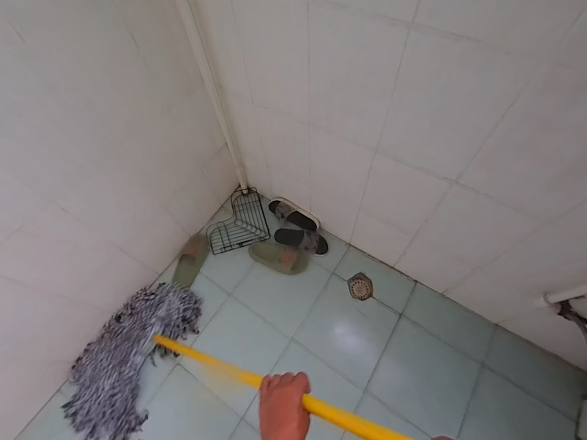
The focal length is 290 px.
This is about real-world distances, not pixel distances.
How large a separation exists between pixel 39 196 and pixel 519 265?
120.3cm

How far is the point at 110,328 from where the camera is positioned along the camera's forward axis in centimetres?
107.6

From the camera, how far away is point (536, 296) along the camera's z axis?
0.757 meters

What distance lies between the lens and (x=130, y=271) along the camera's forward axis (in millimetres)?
1054

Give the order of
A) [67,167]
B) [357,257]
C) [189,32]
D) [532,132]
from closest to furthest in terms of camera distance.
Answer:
[532,132]
[67,167]
[189,32]
[357,257]

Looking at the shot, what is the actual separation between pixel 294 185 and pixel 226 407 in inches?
32.26

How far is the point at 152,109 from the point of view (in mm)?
827

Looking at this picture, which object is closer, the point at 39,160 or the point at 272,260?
the point at 39,160

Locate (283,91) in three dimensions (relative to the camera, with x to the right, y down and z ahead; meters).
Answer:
(-0.027, -0.341, 0.767)

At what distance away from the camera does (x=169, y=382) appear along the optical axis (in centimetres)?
102.1

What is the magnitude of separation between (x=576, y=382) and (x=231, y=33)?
1448 millimetres

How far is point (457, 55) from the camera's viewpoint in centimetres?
46.0

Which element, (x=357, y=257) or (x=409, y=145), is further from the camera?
(x=357, y=257)

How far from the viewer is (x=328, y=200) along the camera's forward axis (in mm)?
1077

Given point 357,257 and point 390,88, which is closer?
point 390,88

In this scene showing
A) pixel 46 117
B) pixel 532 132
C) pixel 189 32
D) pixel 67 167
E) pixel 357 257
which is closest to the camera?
pixel 532 132

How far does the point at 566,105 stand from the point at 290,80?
54.3 centimetres

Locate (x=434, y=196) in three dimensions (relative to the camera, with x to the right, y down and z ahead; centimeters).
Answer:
(37.8, -6.2, 77.4)

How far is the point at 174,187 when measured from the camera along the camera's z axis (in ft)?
3.486

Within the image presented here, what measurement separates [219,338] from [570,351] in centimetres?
114.1

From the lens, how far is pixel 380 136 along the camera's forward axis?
2.245 ft

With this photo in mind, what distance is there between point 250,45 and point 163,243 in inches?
30.97

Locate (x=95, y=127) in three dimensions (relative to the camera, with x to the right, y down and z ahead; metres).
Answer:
(-0.498, -0.232, 0.725)
